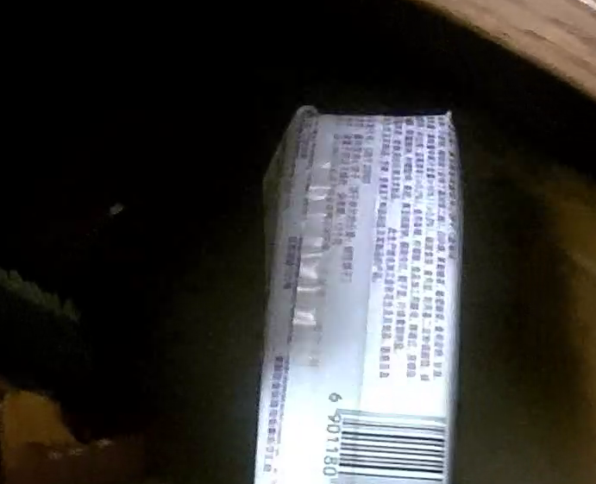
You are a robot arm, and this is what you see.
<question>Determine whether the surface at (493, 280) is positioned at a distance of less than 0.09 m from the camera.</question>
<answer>no</answer>
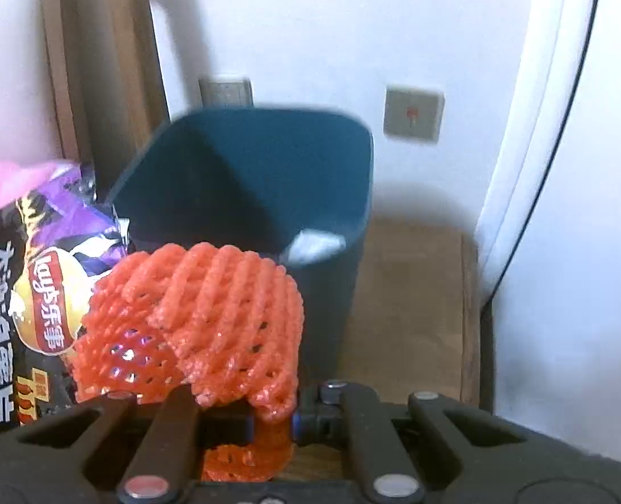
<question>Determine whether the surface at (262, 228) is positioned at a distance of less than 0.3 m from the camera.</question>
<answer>no</answer>
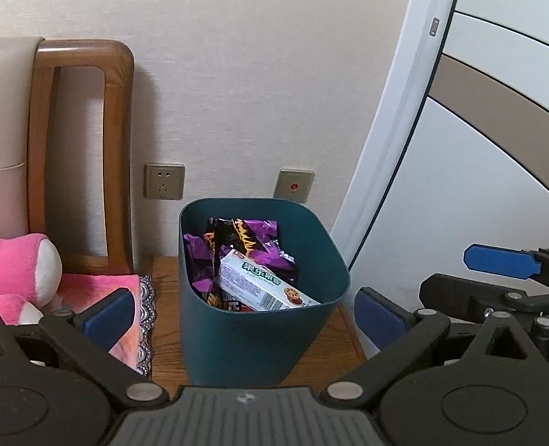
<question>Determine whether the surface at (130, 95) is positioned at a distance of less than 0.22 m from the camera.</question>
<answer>no</answer>
